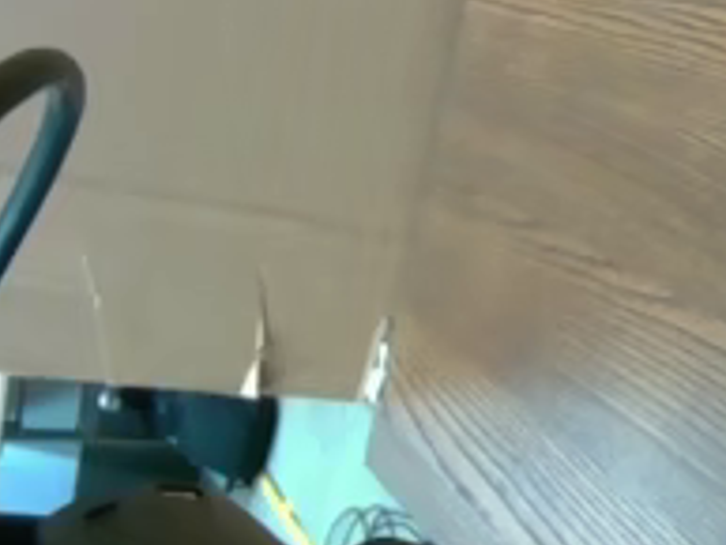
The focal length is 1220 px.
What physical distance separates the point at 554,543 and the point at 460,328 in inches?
8.51

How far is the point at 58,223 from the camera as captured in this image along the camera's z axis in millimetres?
964

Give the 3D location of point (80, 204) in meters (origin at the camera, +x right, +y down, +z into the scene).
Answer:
(-0.195, -0.046, 0.964)

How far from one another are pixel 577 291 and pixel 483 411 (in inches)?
5.64

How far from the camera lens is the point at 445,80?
1017mm

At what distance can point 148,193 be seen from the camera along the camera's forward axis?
3.216 feet

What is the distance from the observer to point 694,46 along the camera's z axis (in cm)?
70.1

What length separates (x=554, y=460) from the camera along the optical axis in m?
0.791

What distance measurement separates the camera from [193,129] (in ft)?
3.202

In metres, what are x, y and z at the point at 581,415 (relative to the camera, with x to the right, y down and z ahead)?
(0.138, 0.090, 0.768)

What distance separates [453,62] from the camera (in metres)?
1.004

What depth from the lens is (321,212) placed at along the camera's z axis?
3.371 ft

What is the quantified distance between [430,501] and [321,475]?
0.235 metres

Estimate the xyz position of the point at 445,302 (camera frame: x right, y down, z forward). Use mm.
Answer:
(66, 24, 970)

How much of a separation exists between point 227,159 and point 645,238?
380mm

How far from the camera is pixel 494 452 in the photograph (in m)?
0.871
